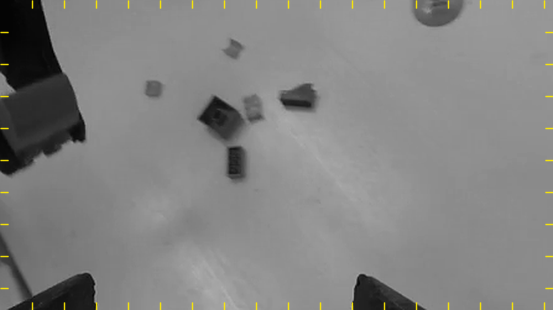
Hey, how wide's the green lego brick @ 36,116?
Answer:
The green lego brick @ 36,116: about 3.4 centimetres.
